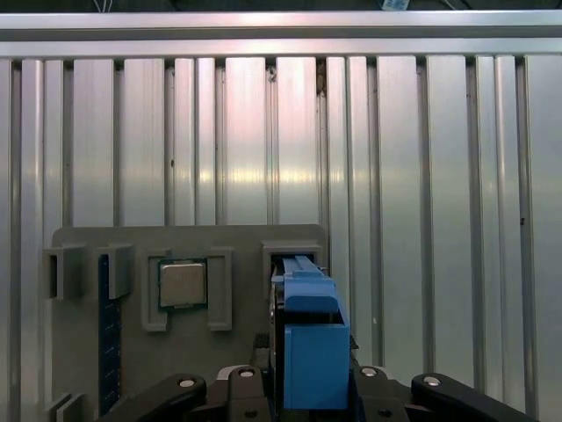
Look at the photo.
larger camera distance the square processor chip at column 183, row 283 or the disk at column 312, row 344: The square processor chip.
larger camera distance pixel column 362, row 145 or the blue memory stick at column 106, row 334: Pixel column 362, row 145.
sensor-to-pixel column 256, row 27 distance: 27.5 cm.
pixel column 18, row 400 observed depth: 26.5 cm.
estimated depth of pixel column 331, row 188: 27.3 cm.
pixel column 408, row 238 distance from lens: 27.3 cm.
